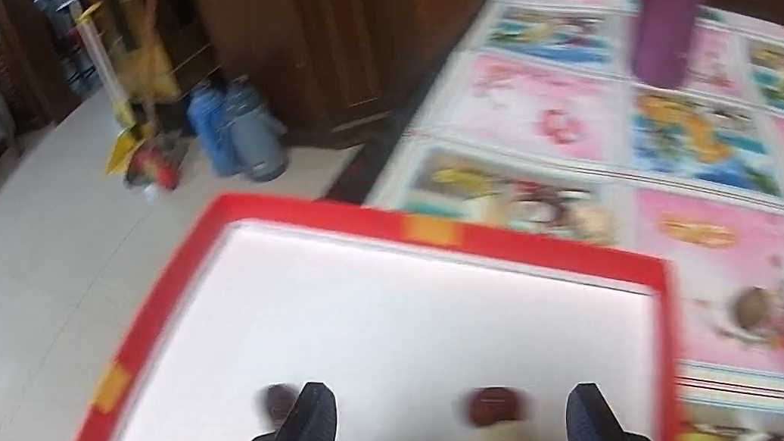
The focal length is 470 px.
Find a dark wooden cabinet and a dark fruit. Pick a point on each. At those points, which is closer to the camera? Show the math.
Dark wooden cabinet: pixel (321, 45), depth ≈ 130.3 cm
Dark fruit: pixel (495, 406), depth ≈ 18.5 cm
Depths: 18.5 < 130.3
Answer: dark fruit
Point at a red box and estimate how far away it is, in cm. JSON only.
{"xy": [665, 317], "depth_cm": 20.6}
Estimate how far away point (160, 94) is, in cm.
164.8
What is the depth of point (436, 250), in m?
0.251
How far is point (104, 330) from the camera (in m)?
1.204
